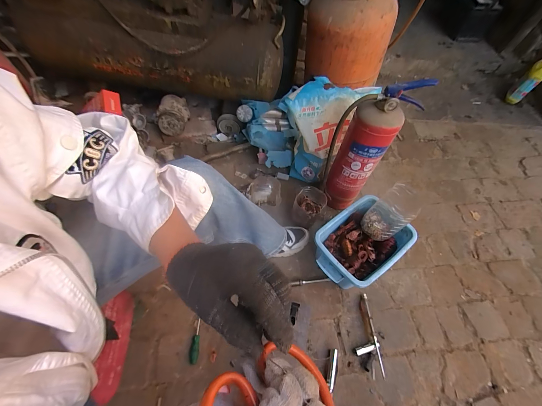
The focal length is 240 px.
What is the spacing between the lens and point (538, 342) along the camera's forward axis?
2.244 ft

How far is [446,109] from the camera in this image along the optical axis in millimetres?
1199

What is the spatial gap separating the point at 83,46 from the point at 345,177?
41.97 inches

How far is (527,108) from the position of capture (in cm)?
118.2

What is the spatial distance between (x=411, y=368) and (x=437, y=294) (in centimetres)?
24.0

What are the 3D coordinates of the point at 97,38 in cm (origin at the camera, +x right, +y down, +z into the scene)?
(-62.3, -59.2, 85.8)

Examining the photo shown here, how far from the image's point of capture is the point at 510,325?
710 mm

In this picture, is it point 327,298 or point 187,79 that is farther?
point 187,79

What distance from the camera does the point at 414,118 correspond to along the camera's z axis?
3.808 feet

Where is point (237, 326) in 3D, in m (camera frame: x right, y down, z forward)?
(-0.030, 0.108, 0.208)

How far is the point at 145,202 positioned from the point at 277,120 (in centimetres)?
85.5

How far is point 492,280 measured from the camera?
774 millimetres

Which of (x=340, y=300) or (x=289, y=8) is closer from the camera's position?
(x=340, y=300)

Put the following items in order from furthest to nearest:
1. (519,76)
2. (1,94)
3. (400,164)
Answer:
1. (519,76)
2. (400,164)
3. (1,94)

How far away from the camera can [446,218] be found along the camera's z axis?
0.89m

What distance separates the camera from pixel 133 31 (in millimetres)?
852

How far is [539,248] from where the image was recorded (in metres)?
0.83

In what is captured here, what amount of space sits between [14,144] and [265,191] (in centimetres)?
71.8

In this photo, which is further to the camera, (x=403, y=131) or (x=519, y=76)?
(x=519, y=76)

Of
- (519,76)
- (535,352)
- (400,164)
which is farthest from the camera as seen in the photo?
(519,76)

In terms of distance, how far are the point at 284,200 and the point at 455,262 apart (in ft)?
2.03

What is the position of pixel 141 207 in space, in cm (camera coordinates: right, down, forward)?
(-16.1, 0.6, 29.9)

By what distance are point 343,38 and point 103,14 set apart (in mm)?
821
